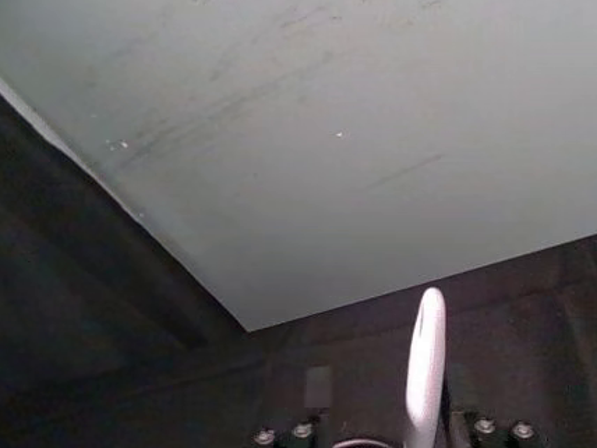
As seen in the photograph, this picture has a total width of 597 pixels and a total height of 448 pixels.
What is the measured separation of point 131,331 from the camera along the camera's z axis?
991 millimetres

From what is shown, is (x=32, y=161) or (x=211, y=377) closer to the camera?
(x=211, y=377)

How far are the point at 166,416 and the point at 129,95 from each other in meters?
0.467

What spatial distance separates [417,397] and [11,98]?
88.9 centimetres

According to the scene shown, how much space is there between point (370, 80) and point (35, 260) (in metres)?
0.596

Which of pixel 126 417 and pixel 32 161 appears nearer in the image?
pixel 126 417

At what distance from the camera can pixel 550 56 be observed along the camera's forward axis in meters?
0.589

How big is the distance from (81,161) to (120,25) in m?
0.270

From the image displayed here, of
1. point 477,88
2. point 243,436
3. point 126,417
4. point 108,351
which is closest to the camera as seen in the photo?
point 243,436

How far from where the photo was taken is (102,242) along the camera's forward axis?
93.0cm

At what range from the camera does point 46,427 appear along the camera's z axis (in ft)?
2.334

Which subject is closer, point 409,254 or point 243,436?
point 243,436

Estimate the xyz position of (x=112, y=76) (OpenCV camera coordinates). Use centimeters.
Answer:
(-26.4, -21.2, 79.5)

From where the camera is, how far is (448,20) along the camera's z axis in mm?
598

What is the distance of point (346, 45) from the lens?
656 mm

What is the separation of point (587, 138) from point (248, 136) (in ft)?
1.482

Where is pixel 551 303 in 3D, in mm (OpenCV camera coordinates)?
(170, 54, 358)

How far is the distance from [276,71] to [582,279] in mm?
479

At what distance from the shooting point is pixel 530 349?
1.131 feet

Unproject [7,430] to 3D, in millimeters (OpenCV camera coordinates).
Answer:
(-383, 272, 784)

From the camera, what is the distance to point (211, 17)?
688 mm

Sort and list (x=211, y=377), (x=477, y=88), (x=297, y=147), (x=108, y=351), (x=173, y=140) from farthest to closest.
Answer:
(x=108, y=351), (x=173, y=140), (x=297, y=147), (x=477, y=88), (x=211, y=377)

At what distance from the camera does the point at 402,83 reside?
0.664m
